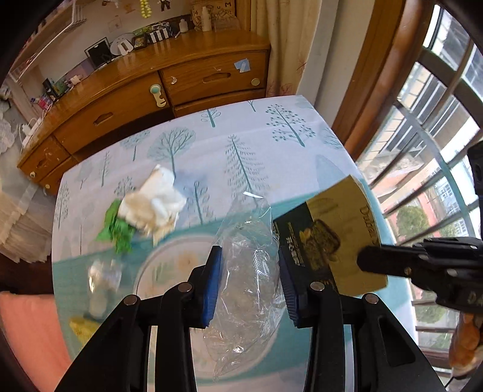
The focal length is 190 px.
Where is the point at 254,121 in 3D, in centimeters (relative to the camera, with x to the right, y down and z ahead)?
(0.9, -16.7, 33.9)

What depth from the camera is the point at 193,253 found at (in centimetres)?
24.1

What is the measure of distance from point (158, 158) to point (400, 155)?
0.632 metres

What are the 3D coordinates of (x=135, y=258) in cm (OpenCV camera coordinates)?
(-17.4, 7.8, 23.6)

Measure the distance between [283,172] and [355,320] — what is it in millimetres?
253

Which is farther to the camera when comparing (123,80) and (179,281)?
(123,80)

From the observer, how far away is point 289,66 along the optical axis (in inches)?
16.65

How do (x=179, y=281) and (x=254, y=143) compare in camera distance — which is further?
(x=254, y=143)

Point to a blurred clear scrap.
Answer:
(103,280)

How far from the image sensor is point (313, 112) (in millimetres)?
355

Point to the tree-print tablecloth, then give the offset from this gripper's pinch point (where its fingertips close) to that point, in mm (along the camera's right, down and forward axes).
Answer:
(271, 150), offset (37, -132, 178)

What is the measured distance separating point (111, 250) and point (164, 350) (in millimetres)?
284

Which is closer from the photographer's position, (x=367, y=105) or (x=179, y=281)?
(x=179, y=281)

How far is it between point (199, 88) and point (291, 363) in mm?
721

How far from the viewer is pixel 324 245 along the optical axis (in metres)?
0.165

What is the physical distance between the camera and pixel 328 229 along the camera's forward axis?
6.34 inches

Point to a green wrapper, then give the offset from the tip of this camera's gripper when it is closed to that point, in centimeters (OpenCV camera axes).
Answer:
[116, 228], offset (-18.4, -0.4, 7.7)

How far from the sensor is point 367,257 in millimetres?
120

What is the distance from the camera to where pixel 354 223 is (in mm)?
134

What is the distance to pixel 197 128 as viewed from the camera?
0.336m

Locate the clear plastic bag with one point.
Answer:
(247,280)
